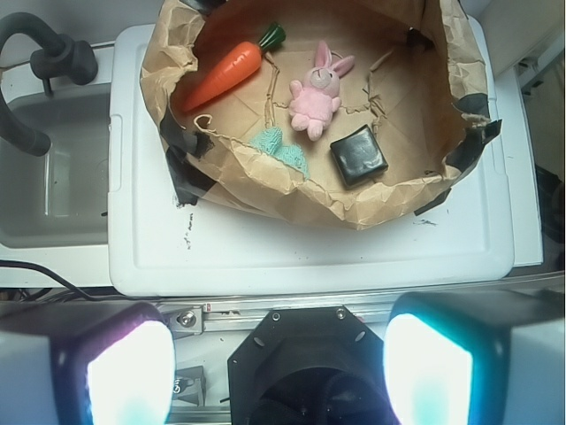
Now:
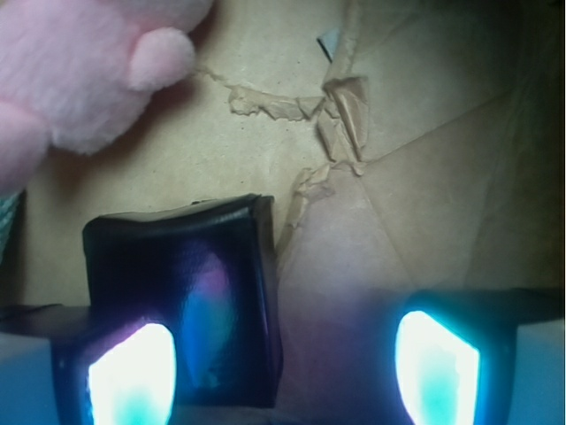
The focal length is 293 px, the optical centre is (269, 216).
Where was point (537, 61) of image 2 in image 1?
[422, 72]
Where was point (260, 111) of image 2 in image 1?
[355, 111]
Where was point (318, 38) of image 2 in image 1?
[362, 88]
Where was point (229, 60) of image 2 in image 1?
[343, 101]
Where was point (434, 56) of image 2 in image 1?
[394, 83]
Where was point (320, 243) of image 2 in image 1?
[382, 137]
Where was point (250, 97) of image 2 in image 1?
[351, 108]
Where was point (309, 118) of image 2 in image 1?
[368, 108]
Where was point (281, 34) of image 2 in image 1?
[353, 90]
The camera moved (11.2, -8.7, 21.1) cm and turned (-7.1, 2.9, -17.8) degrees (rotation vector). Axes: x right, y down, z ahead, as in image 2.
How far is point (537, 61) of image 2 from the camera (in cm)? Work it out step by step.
Match in image 1: (422, 72)
Lens distortion: too large to triangulate
Depth ≈ 7.4 cm
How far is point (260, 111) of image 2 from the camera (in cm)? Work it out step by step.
Match in image 1: (355, 111)
Lens distortion: small
With the camera's turn undone = (355, 111) rotated by (7.1, -2.9, 17.8) degrees = (377, 101)
Disparity in x = 377 − 260 = 117 px
Pixels from centre = 377 − 269 = 108 px
Depth = (focal length × move right − pixels from centre × move ahead) ÷ disparity = (293 × 11.2 − 108 × 21.1) ÷ 117 = (3281.6 − 2278.8) ÷ 117 = 1002.8 ÷ 117 = 8.6 cm
